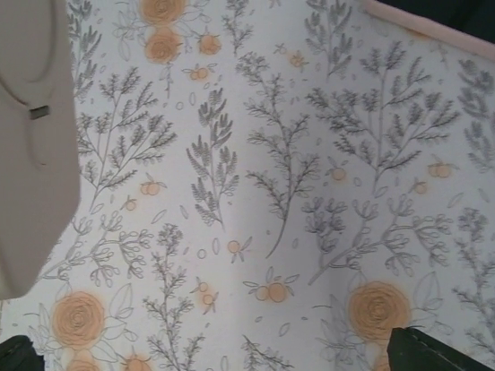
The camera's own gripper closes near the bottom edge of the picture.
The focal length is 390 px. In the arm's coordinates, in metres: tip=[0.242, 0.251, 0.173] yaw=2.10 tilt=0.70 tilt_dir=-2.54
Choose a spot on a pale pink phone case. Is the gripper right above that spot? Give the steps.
Pale pink phone case: at (456, 38)
Where the gripper would land: (237, 333)
Offset right in the image ≈ 0.163 m
Offset up in the image ≈ 0.203 m
Image right, in the arm's axes = (cos(yaw), sin(yaw)) = (cos(2.10), sin(2.10)) = (-0.505, 0.863)
Image up, in the arm's axes = (-sin(yaw), cos(yaw)) = (-0.863, -0.505)
Move = offset right * image right + offset up * image up = 0.163 * (-0.505, 0.863) + 0.203 * (-0.863, -0.505) = (-0.258, 0.038) m
Target = tip + move = (0.242, 0.251) + (-0.258, 0.038) = (-0.016, 0.289) m
Length of the move = sqrt((-0.258)^2 + 0.038^2) = 0.261 m
Lined up (within 0.02 m)? 0.261 >= 0.02, so no
